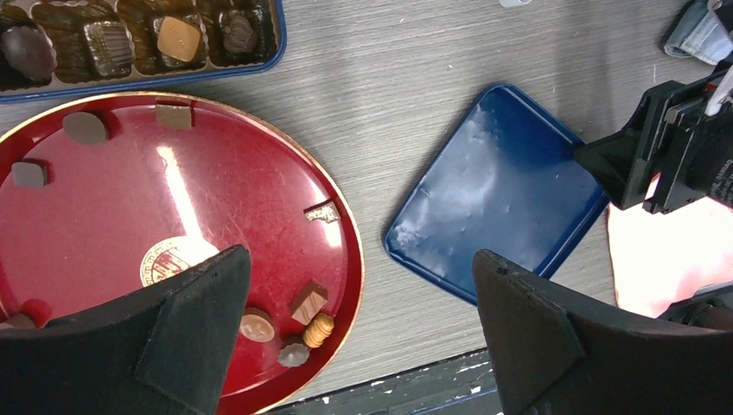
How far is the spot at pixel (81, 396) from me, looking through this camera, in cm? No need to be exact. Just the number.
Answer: 6
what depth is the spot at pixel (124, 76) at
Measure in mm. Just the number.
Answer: 240
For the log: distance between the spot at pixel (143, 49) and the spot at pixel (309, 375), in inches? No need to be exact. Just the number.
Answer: 12
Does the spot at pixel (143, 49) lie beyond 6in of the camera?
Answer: Yes
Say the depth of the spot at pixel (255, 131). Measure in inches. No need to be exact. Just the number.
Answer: 11
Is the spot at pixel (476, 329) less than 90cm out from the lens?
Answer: Yes
